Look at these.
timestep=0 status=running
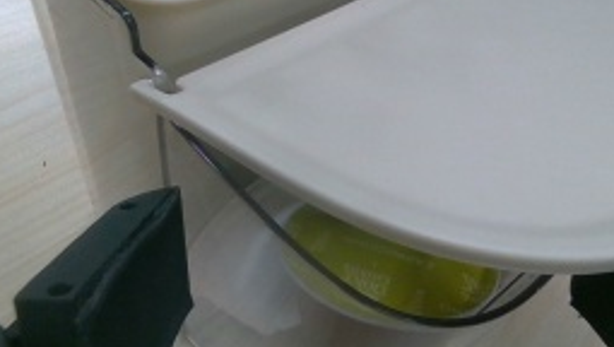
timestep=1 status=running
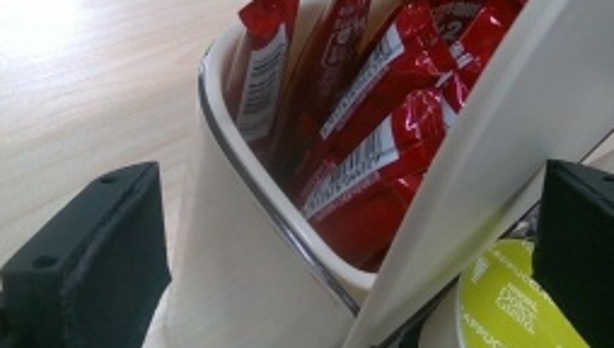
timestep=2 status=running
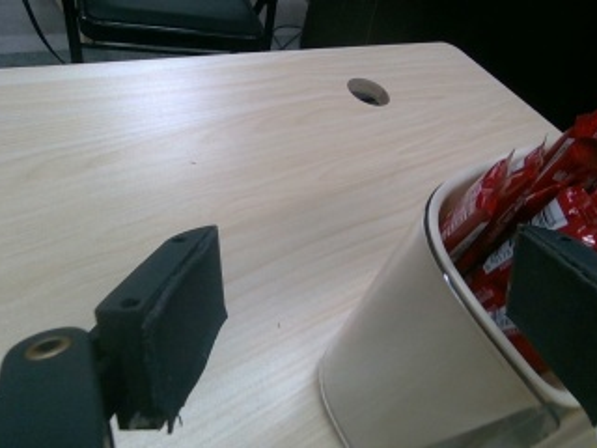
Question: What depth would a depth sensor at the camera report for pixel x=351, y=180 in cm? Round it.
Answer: roughly 34 cm

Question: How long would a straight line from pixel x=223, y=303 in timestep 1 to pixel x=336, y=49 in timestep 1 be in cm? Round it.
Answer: roughly 7 cm

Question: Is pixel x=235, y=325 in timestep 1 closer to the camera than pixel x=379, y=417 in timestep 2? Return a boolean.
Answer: true

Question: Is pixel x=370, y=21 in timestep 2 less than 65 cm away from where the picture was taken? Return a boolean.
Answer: false

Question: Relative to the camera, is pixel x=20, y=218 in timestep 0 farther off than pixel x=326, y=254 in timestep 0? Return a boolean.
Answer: true

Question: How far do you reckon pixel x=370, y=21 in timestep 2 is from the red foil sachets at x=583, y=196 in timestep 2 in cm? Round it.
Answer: roughly 137 cm

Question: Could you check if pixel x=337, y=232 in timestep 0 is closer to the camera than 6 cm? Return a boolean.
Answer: false

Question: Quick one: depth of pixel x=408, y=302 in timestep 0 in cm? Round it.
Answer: roughly 11 cm

